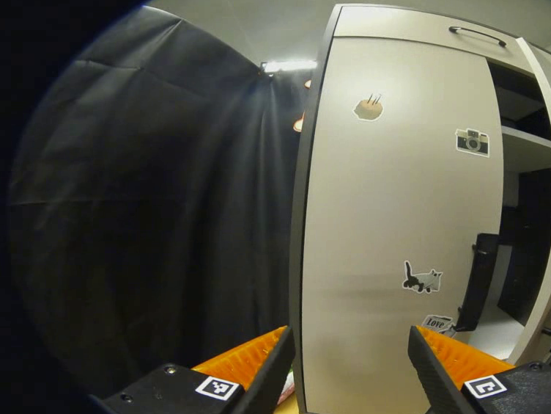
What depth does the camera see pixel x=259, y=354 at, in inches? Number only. 4.0
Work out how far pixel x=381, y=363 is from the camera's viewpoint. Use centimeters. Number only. 23.8
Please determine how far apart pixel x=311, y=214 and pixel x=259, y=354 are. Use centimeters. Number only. 18.9
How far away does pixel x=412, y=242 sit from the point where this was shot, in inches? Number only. 8.9
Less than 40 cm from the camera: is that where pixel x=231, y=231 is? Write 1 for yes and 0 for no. 0
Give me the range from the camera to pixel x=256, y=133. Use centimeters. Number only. 70.4
